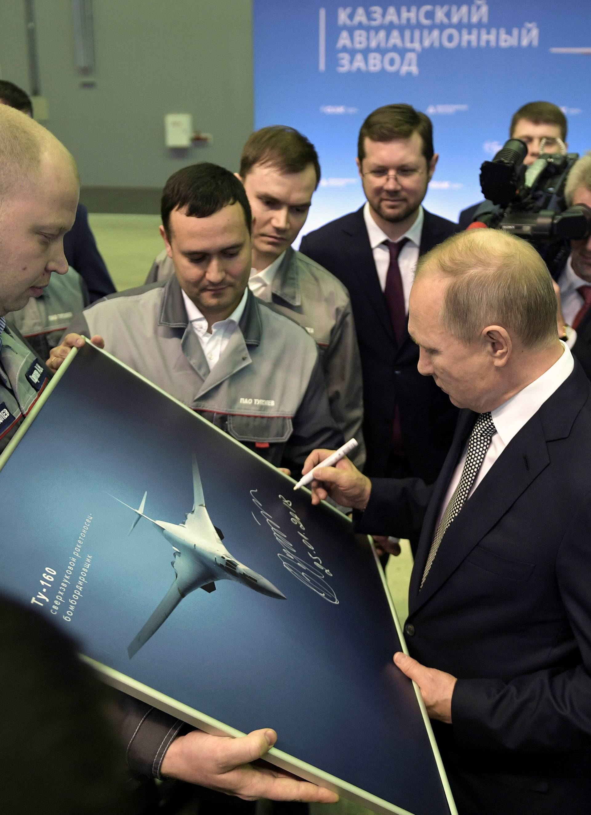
What's the range from the camera to the black jacket sleeve at 147,734? Its depth is about 1.36 metres.
What is the depth value of the dark red tie at 397,326? Looks like 2.25 metres.
what depth is the man with beard and glasses at 385,290 at The camera is 2.27 metres from the man with beard and glasses at 385,290.
